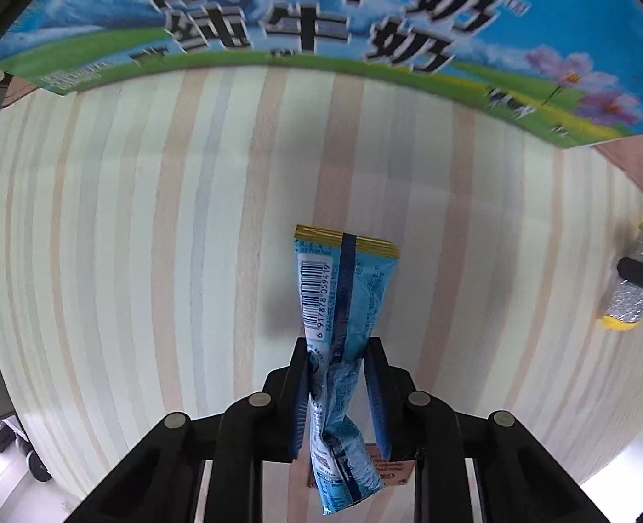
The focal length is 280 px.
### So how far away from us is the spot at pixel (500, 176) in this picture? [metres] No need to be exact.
0.10 m

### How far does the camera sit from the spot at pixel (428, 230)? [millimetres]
106 mm

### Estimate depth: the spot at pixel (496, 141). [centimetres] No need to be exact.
10 cm

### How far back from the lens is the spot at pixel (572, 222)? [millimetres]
109 mm

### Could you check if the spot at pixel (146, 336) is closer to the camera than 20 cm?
Yes

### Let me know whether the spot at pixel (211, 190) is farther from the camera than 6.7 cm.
Yes

